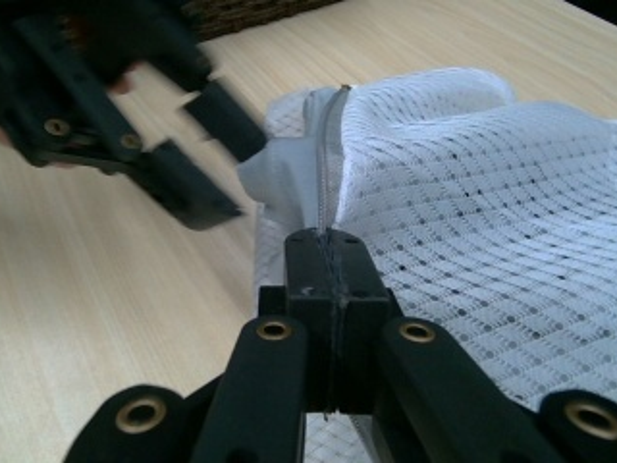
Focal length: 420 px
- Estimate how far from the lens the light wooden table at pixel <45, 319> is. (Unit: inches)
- 8.0 inches
